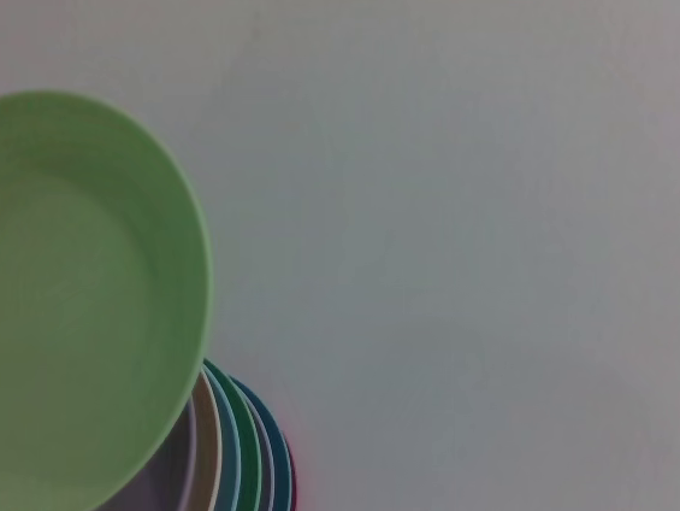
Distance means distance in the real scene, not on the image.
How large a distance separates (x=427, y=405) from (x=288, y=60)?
324 millimetres

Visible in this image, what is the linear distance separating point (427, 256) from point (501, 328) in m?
0.082

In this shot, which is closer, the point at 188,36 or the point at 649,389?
the point at 649,389

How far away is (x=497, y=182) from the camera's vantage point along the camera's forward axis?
0.593m

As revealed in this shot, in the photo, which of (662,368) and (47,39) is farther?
(47,39)

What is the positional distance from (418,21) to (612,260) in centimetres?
26.5

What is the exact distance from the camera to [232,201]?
0.628 metres

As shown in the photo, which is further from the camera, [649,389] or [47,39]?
[47,39]

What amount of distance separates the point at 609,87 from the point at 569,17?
7.2 centimetres

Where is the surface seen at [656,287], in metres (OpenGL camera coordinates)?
(0.231, -0.023, -0.528)

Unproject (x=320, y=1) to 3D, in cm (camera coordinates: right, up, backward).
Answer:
(-1.7, 22.7, -65.8)

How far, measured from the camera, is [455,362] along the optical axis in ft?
1.847

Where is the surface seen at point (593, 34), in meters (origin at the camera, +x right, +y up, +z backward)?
(0.212, 0.184, -0.607)

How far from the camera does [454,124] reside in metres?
0.613

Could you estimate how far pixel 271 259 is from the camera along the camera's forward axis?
0.612m

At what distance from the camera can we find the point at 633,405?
51.1 cm

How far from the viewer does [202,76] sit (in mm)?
655

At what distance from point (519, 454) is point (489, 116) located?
0.898 ft

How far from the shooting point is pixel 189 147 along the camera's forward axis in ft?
2.116

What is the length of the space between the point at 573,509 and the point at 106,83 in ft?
1.691

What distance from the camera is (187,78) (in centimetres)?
65.4
